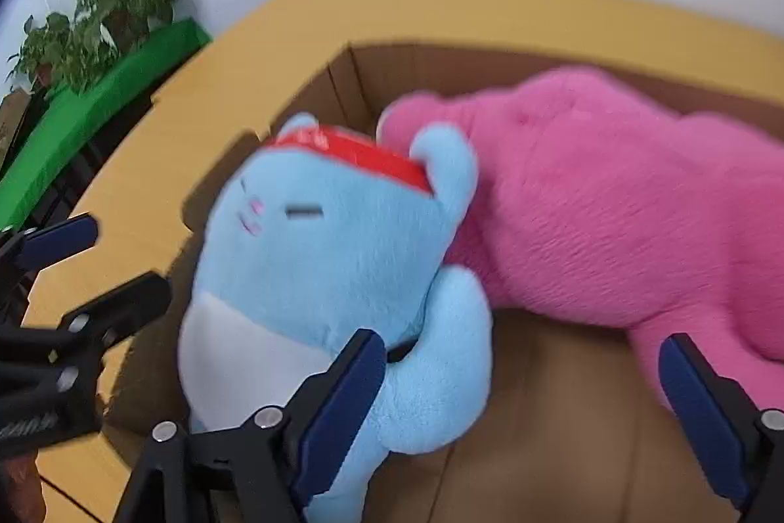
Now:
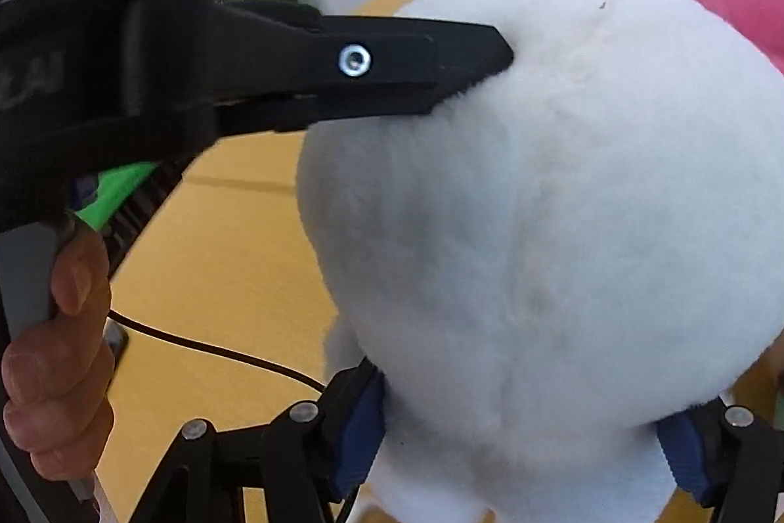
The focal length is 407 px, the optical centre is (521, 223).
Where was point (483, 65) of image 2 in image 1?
moved
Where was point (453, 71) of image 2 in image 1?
moved
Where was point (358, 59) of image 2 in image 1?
moved
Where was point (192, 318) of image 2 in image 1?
out of view
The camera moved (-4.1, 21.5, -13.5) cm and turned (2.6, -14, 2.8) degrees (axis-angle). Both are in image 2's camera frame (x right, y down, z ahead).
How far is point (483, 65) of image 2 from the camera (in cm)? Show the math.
Same point in image 1: it moved, so can't triangulate
Estimated depth ≈ 7.2 cm
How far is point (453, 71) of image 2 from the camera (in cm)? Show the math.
Same point in image 1: it moved, so can't triangulate
Estimated depth ≈ 6.9 cm
